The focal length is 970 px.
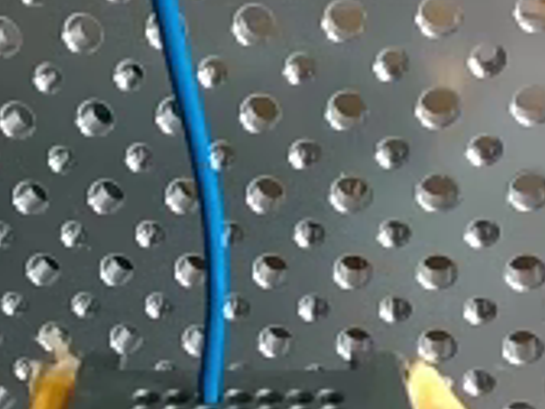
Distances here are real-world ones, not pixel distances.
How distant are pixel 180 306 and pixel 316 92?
66 mm

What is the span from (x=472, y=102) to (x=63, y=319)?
0.118m

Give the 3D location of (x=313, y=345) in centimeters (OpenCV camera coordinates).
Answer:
(1.0, 3.6, 24.8)

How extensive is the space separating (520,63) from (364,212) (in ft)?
0.157

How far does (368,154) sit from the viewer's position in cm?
22.7

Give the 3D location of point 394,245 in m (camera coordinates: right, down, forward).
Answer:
(0.029, 0.010, 0.235)

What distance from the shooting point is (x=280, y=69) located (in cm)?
22.3

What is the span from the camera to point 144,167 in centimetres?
23.7

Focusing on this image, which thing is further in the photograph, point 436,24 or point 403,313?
point 403,313

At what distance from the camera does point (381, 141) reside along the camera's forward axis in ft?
0.740

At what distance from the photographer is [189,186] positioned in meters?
0.237

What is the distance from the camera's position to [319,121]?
226 mm

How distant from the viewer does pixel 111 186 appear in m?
0.243

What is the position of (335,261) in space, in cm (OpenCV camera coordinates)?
(1.5, 1.4, 23.8)

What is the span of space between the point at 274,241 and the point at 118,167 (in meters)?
0.042

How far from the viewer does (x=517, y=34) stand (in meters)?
0.213

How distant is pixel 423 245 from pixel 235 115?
0.054 meters

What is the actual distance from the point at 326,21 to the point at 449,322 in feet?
0.259

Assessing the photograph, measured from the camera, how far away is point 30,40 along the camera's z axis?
0.749 ft
